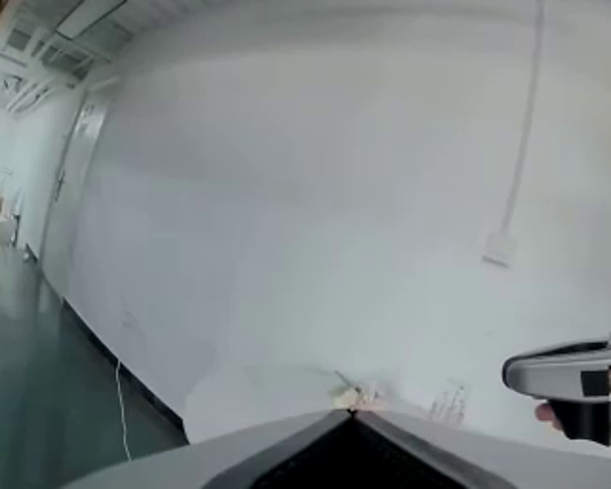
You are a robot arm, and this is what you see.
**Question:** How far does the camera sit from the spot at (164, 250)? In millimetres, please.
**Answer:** around 1585 mm

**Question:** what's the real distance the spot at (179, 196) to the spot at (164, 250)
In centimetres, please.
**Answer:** around 30.5 cm

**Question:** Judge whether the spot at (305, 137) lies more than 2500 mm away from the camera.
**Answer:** no

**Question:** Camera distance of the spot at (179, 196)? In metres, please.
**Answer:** around 1.577 m

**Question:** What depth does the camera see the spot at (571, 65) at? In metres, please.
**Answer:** around 0.721 m

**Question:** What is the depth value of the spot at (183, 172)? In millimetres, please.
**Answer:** around 1593 mm

